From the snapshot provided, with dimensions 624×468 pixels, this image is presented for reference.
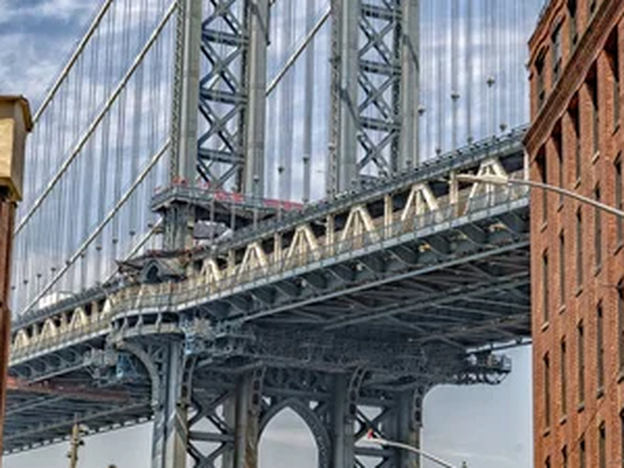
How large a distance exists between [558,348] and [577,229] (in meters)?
4.04

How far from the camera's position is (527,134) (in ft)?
189

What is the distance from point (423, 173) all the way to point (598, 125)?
1155 inches

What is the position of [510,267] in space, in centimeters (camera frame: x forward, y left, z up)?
(7958, -839, -140)

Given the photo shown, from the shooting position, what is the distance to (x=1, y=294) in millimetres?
55304

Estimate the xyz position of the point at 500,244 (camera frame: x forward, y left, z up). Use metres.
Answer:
(73.96, -7.39, -0.40)

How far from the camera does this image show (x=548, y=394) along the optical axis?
54.7 meters

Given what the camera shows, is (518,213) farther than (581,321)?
Yes

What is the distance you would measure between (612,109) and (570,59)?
15.6 ft

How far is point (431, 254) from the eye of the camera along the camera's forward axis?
7853cm

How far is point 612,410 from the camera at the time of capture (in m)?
44.2

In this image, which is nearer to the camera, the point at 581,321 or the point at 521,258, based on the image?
the point at 581,321

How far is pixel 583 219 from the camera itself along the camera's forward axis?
48815mm

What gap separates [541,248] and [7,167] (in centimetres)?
1591

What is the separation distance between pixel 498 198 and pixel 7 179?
998 inches

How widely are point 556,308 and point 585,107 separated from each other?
6429 millimetres

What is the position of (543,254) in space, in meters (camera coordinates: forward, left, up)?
(55.59, -6.84, -0.61)

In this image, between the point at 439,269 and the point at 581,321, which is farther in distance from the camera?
the point at 439,269

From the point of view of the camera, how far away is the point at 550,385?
2117 inches

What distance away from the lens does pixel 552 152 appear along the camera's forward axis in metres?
54.2

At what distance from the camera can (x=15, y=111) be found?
53.6 metres
